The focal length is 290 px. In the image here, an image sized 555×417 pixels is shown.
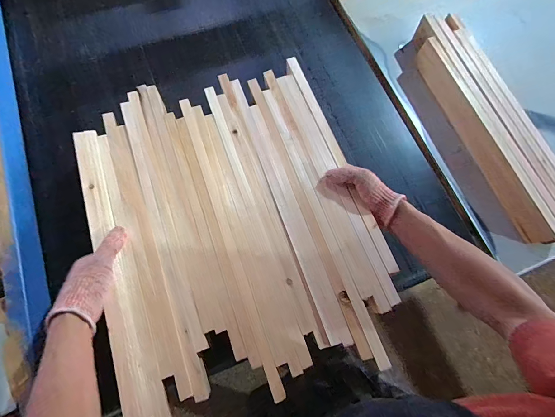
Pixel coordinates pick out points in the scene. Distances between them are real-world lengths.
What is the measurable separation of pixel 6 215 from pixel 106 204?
17.0 centimetres

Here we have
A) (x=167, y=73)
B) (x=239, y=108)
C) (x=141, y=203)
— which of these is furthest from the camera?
(x=167, y=73)

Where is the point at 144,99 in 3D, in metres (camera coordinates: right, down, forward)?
(-0.263, -0.215, 0.583)

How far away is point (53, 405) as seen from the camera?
1.032 ft

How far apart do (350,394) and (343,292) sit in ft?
0.611

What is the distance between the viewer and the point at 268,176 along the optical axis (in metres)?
0.545

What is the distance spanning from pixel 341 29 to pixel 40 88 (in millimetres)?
725

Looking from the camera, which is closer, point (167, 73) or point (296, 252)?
point (296, 252)

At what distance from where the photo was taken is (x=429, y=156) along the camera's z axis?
2.141ft

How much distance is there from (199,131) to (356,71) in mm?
419

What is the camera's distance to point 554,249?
1.832 feet

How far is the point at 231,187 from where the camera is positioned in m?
0.538

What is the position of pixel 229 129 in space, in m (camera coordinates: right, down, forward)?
(-0.095, -0.155, 0.574)

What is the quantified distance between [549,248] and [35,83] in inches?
44.49

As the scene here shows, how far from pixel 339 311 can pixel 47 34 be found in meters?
0.909

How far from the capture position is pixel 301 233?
51.0 centimetres

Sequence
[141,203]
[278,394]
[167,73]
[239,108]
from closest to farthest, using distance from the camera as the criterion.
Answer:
1. [278,394]
2. [141,203]
3. [239,108]
4. [167,73]

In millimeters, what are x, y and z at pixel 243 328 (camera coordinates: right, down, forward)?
(-55, 191, 469)

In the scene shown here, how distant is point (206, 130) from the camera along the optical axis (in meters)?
0.572

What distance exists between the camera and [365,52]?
0.720m

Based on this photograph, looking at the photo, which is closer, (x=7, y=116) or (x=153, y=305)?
(x=153, y=305)

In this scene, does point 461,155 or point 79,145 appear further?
point 461,155

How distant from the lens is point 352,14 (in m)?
0.761
